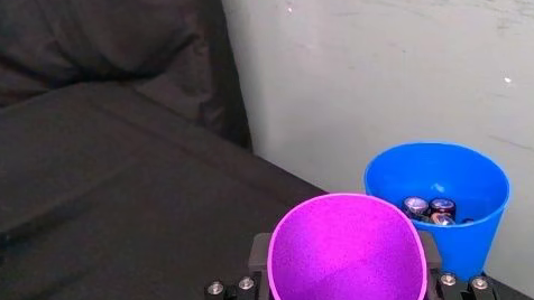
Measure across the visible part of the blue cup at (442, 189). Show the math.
Real size ~ 6.3 cm
Edge pixels: (399, 145), (492, 239)
Size in pixels = sqrt((492 - 399)**2 + (239 - 145)**2) = 132 px
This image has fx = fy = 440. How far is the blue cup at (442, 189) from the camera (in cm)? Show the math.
Distance from the camera = focal length * real size / size in pixels = 440 * 6.3 / 132 = 21.0 cm
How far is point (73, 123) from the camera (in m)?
0.638
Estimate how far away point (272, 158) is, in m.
1.074
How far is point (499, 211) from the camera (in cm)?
17.5
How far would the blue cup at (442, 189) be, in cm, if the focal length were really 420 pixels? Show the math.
Distance from the camera = focal length * real size / size in pixels = 420 * 6.3 / 132 = 20.0 cm
